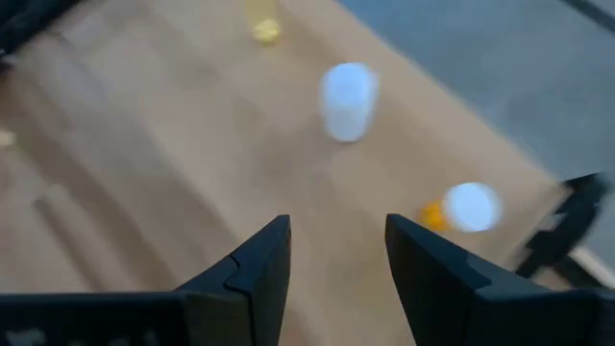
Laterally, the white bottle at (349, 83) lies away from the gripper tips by 1.0 centimetres right.
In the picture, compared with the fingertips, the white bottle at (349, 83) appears higher.
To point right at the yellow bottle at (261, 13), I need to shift 5.2 centimetres left and 8.8 centimetres up.
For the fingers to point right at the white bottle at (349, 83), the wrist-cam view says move up.
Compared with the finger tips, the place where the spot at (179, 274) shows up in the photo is lower.
